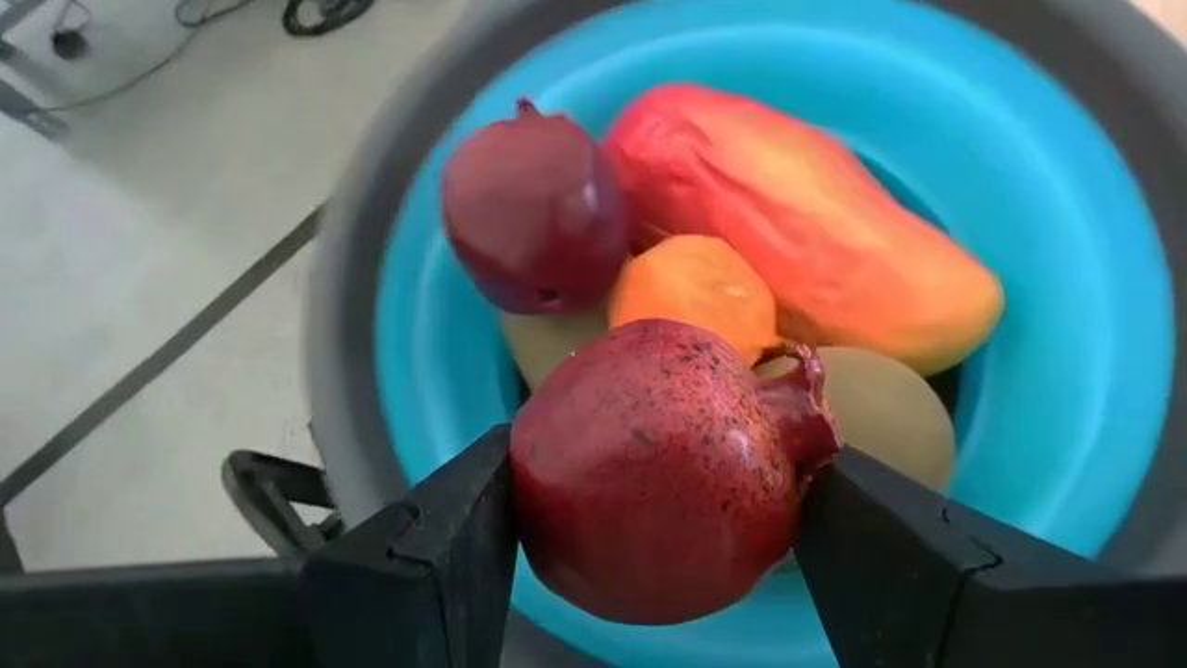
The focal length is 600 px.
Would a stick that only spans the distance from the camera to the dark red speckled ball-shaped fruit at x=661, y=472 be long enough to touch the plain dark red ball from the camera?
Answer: No
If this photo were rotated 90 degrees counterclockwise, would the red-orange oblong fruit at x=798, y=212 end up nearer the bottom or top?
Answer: Top
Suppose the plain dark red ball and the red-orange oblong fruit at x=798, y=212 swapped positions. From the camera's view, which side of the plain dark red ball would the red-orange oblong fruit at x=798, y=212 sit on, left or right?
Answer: Left
